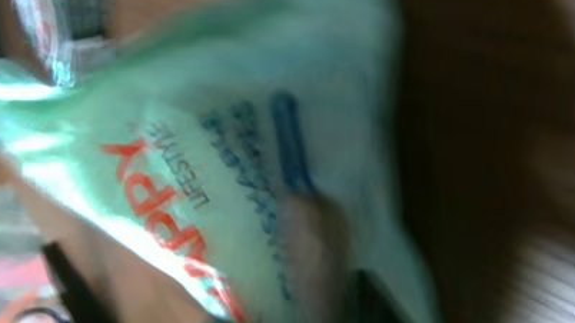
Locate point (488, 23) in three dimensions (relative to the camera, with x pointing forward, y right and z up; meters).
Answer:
(0.082, 0.036, 0.025)

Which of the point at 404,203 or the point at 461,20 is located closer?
the point at 461,20

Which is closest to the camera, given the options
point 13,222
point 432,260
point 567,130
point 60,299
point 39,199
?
point 567,130

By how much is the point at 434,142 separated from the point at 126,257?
30.7 centimetres

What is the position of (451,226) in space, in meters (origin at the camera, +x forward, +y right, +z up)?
(0.104, 0.037, -0.015)

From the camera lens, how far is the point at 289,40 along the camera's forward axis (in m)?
0.089

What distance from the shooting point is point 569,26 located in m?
0.072

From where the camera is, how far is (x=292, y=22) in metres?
0.091

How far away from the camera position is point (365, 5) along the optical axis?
0.311 feet

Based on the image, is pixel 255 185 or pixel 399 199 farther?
pixel 399 199

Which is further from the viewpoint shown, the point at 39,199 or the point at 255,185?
the point at 39,199

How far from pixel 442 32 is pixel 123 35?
0.545ft

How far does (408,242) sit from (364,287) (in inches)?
1.23

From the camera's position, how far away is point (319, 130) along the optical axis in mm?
89

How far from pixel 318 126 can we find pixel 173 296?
0.239m

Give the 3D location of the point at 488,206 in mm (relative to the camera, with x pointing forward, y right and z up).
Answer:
(95, 41, -9)

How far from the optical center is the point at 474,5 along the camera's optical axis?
83mm

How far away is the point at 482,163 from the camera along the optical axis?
0.093 meters

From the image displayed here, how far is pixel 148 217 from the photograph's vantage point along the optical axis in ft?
0.278

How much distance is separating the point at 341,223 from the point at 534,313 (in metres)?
0.045

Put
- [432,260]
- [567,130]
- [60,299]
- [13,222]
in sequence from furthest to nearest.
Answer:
1. [13,222]
2. [60,299]
3. [432,260]
4. [567,130]

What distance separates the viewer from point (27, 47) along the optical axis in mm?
371

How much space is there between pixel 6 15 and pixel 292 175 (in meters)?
0.419
